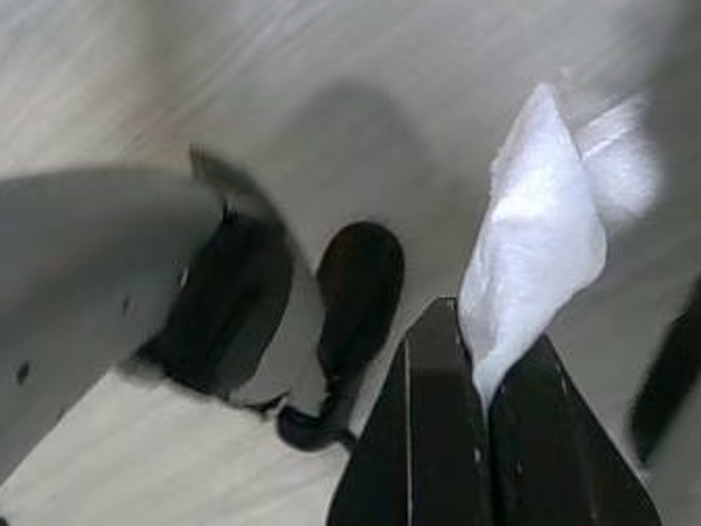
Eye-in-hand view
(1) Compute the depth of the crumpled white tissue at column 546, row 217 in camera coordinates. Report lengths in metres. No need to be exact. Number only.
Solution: 0.08
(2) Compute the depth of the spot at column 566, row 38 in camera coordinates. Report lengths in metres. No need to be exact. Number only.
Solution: 0.57
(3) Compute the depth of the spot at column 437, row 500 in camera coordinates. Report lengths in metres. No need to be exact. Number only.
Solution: 0.07
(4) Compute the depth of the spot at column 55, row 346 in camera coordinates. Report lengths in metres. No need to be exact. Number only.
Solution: 0.25
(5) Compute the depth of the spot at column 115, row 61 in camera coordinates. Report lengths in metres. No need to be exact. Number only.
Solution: 0.68
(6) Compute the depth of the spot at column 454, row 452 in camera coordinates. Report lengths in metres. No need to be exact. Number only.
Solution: 0.08
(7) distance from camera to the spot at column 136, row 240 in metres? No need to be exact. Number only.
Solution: 0.28
